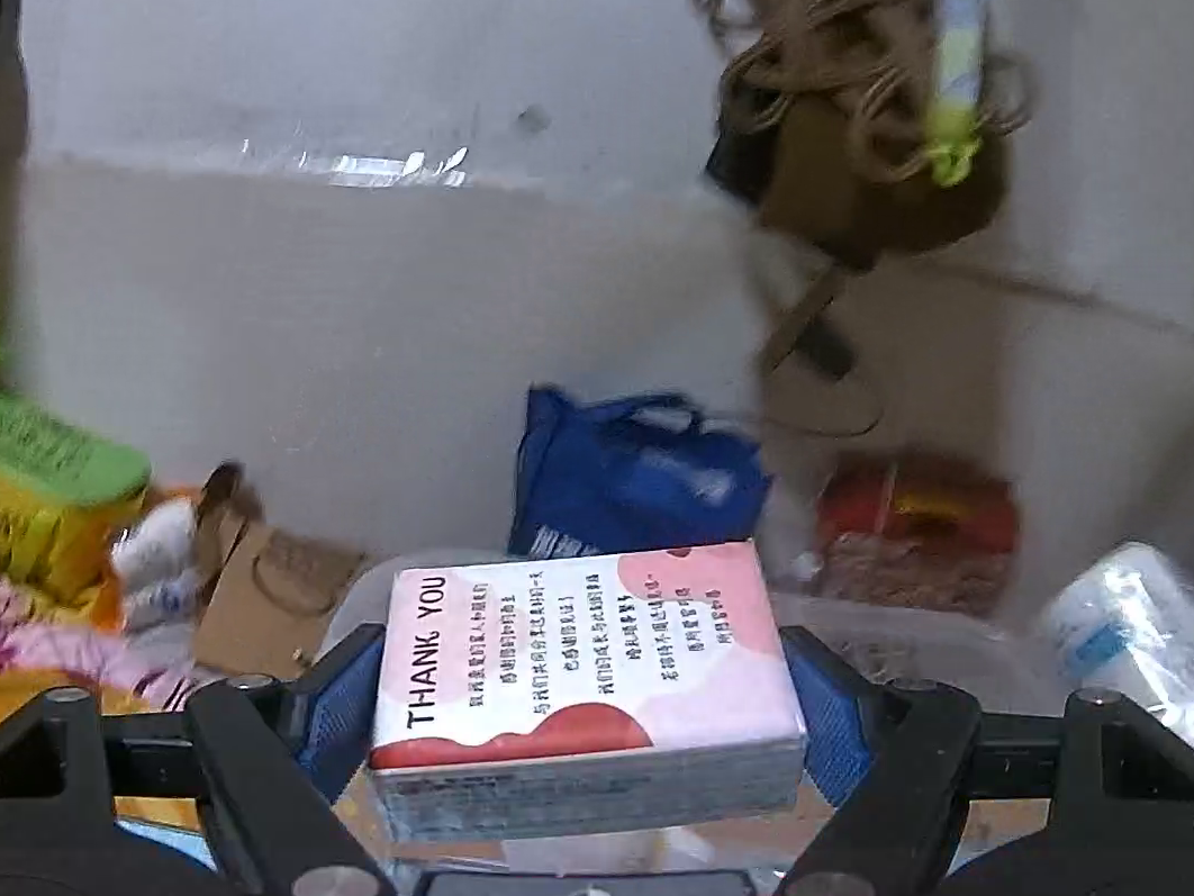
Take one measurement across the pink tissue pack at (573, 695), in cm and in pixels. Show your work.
True span: about 6.4 cm
Edges: (377, 711), (789, 678)
Span in the image = sqrt((789 - 377)^2 + (711 - 678)^2) = 413 px
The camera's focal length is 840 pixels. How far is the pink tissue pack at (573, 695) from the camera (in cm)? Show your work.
Distance from the camera = focal length * true span / span in the image = 840 * 6.4 / 413 = 13.0 cm
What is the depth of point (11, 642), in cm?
68.7
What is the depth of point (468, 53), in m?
0.80
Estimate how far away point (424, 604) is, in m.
0.14
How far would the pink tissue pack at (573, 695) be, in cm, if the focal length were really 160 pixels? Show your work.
Distance from the camera = focal length * true span / span in the image = 160 * 6.4 / 413 = 2.5 cm
